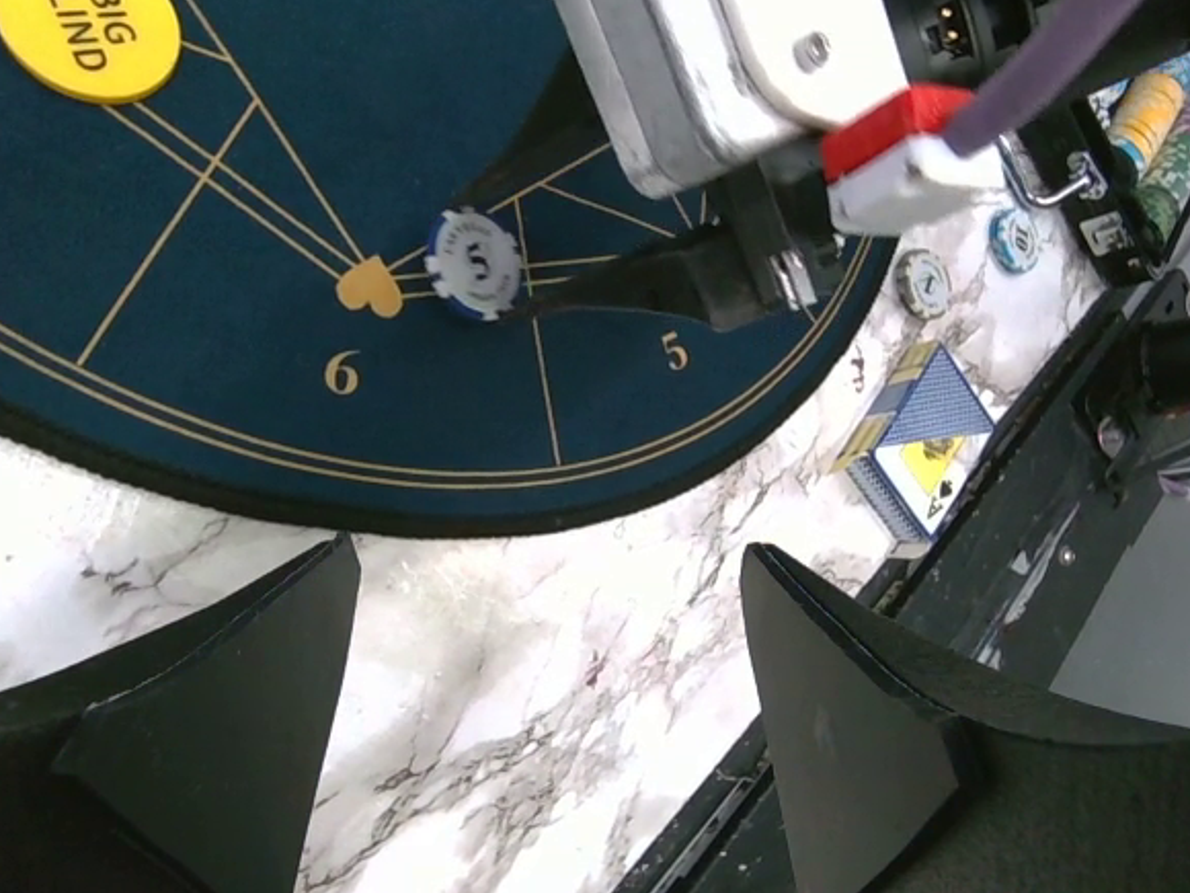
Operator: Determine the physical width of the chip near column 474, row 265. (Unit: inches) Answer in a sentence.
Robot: In reality, the chip near column 474, row 265 is 1.4 inches wide.
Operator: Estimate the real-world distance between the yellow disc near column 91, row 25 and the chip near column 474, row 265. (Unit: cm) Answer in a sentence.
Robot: The direct distance between the yellow disc near column 91, row 25 and the chip near column 474, row 265 works out to 13.8 centimetres.
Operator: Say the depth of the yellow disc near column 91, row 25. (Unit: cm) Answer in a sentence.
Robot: Relative to the camera, the yellow disc near column 91, row 25 sits at a depth of 24.7 centimetres.
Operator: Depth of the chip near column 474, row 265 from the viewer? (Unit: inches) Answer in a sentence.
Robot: Relative to the camera, the chip near column 474, row 265 sits at a depth of 11.3 inches.
